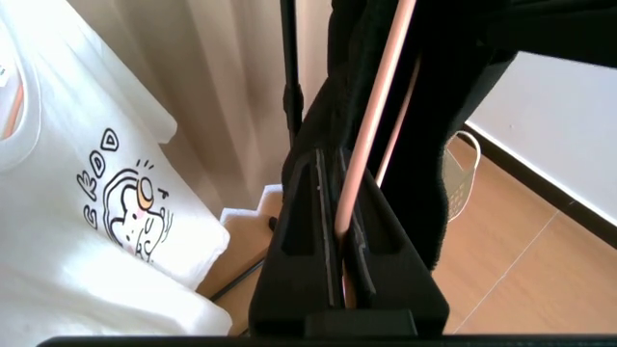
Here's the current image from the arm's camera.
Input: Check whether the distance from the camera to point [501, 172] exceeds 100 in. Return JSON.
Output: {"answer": false}
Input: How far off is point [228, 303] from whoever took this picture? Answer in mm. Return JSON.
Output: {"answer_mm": 1088}
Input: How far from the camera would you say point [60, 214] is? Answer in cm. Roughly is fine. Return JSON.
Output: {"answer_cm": 33}
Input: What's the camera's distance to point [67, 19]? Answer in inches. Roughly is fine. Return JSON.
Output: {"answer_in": 13}
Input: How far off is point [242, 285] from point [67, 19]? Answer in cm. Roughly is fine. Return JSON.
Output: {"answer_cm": 98}
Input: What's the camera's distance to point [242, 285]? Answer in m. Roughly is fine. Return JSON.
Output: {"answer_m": 1.12}
